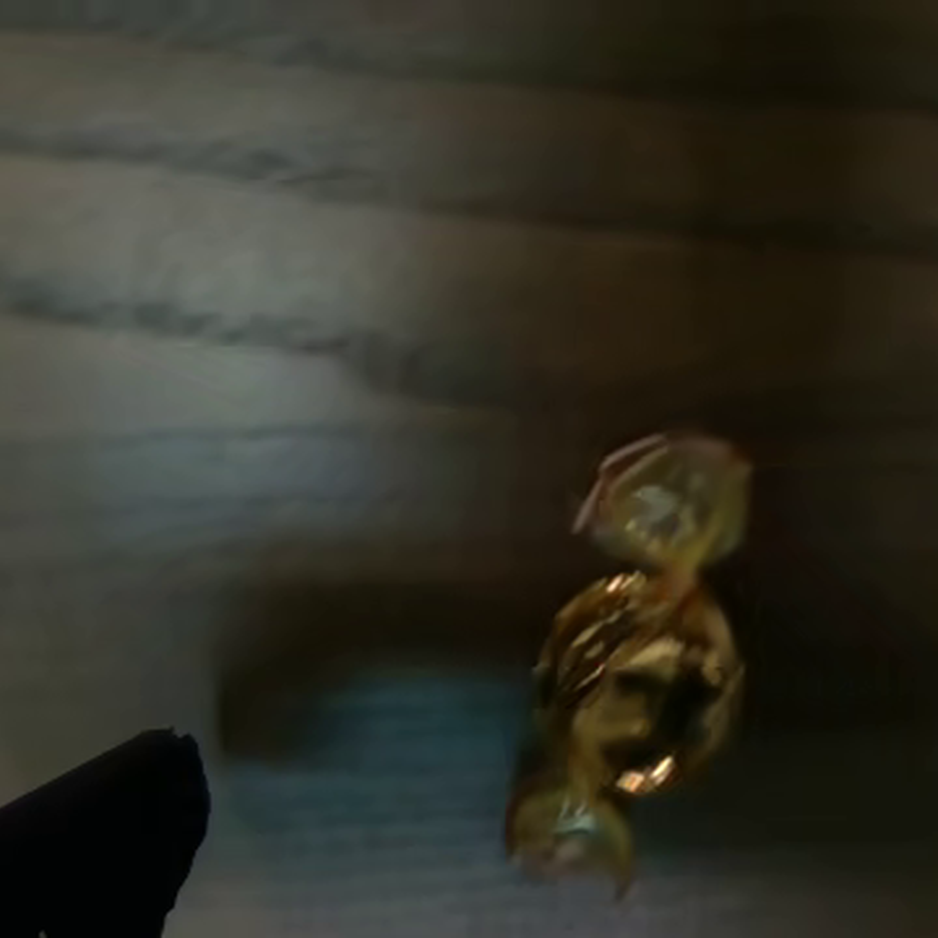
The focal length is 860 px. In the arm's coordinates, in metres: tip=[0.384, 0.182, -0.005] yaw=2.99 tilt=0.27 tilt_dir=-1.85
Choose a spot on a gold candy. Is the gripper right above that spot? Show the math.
Gold candy: pixel (639, 652)
Going straight down, the gripper lands at: (596, 733)
Error right in the picture ≈ 0.004 m
Error up in the picture ≈ 0.011 m
Picture right, in the arm's axes = (cos(yaw), sin(yaw)) = (cos(2.99), sin(2.99)) = (-0.989, 0.151)
Picture up, in the arm's axes = (-sin(yaw), cos(yaw)) = (-0.151, -0.989)
Move = error right × picture right + error up × picture up = 0.004 × (-0.989, 0.151) + 0.011 × (-0.151, -0.989) = (-0.006, -0.010) m
Goal = tip + move = (0.384, 0.182) + (-0.006, -0.010) = (0.378, 0.172) m
Distance to move = √((-0.006)² + (-0.010)²) = 0.012 m
Lined up (within 0.02 m)? 0.012 < 0.02, so yes
